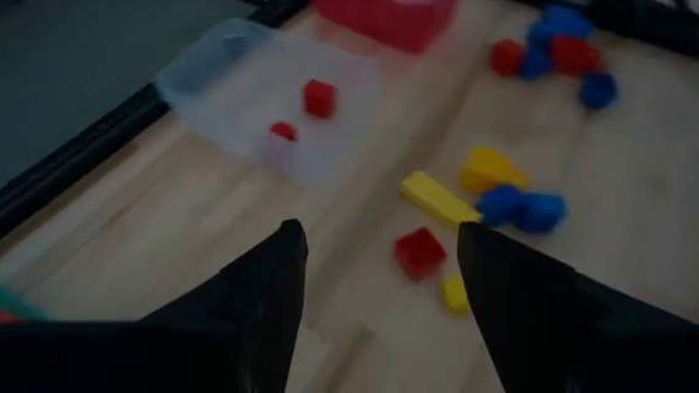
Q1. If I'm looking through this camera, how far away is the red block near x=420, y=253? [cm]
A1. 32.3

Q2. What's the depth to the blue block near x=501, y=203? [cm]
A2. 34.0

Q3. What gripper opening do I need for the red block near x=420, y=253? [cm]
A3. 3.5

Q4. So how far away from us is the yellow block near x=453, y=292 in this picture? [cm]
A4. 31.2

